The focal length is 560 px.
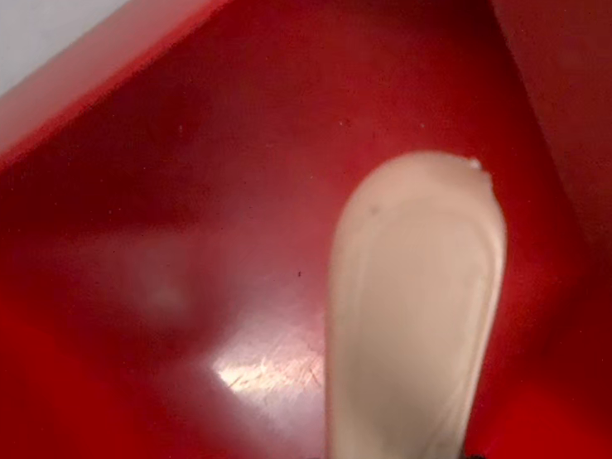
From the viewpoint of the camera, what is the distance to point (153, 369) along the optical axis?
14.6cm

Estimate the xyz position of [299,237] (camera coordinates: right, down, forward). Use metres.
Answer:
(-0.001, 0.001, 0.153)

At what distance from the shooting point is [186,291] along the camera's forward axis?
14.4 cm

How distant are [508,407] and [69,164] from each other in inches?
6.72

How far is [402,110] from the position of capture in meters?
0.152

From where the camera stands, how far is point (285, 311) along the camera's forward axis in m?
0.158

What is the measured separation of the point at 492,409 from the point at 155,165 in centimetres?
15.2

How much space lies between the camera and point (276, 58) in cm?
13.4

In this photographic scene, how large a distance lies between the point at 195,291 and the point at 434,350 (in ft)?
0.260

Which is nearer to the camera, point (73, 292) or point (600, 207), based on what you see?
point (600, 207)

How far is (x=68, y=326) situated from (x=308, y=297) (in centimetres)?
6.0

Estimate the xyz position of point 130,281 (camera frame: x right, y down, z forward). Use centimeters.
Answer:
(-3.9, 1.0, 13.6)

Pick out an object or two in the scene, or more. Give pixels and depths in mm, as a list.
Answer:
- peach-pink held knife [411, 335]: 79 mm
- bottom drawer [32, 319]: 128 mm

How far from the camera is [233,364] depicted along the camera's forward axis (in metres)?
0.156

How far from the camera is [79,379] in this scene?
13.4 cm

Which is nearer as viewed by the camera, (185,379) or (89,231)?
(89,231)

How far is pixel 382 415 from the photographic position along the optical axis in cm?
8.2

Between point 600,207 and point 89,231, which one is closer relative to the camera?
point 600,207
